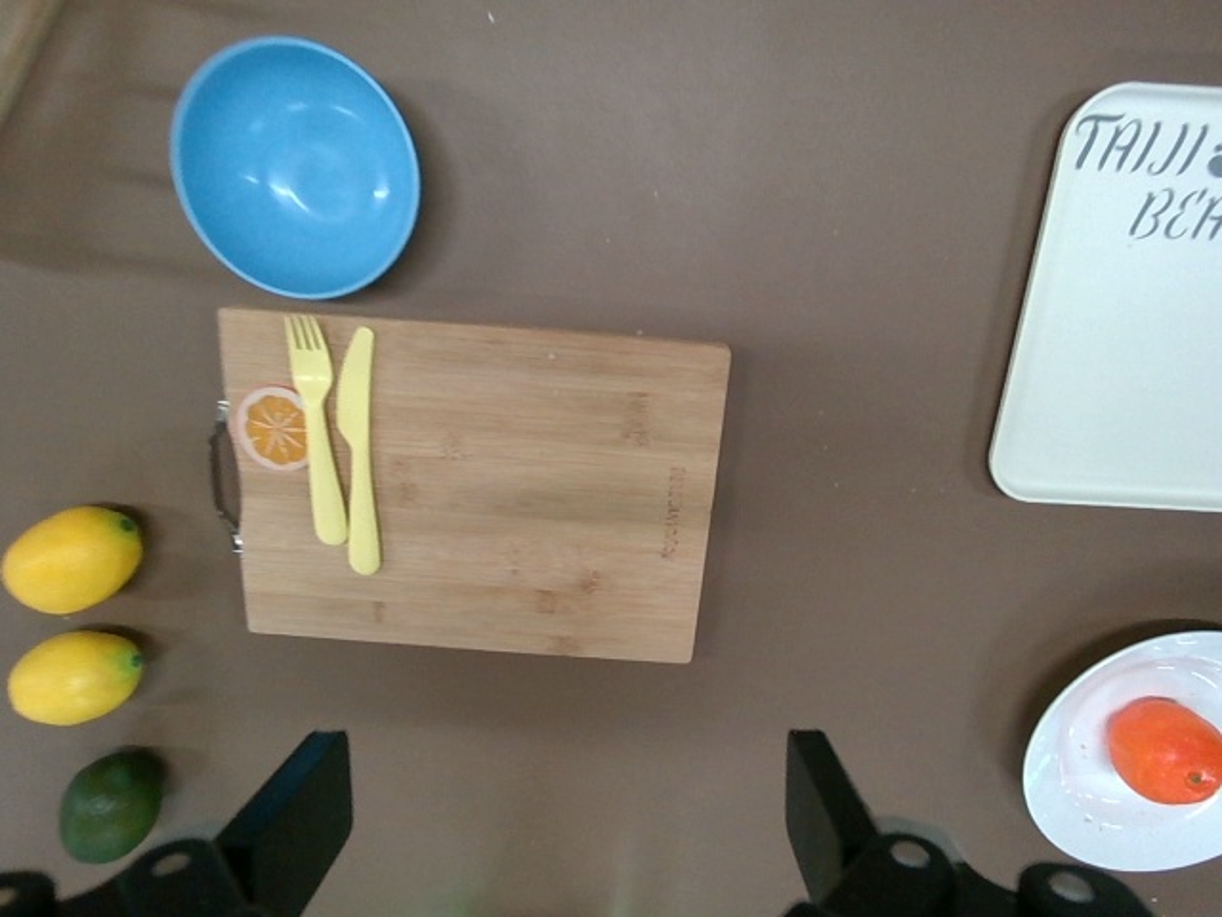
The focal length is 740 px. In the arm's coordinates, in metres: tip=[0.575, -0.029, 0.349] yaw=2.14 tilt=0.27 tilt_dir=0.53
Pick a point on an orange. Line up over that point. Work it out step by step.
Orange: pixel (270, 430)
Where the gripper would land: (605, 380)
Gap right in the picture: about -0.223 m
Gap up in the picture: about -0.029 m
Picture right, in the arm's axes = (cos(yaw), sin(yaw)) = (cos(2.14), sin(2.14)) = (-0.539, 0.842)
Picture up, in the arm's axes = (-sin(yaw), cos(yaw)) = (-0.842, -0.539)
Move = gap right * picture right + gap up * picture up = -0.223 * (-0.539, 0.842) + (-0.029) * (-0.842, -0.539) = (0.145, -0.172) m
Goal = tip + move = (0.575, -0.029) + (0.145, -0.172) = (0.720, -0.201) m
Length of the move = sqrt(0.145^2 + (-0.172)^2) = 0.225 m
Lined up before the move (within 0.02 m)? 0.225 >= 0.02, so no
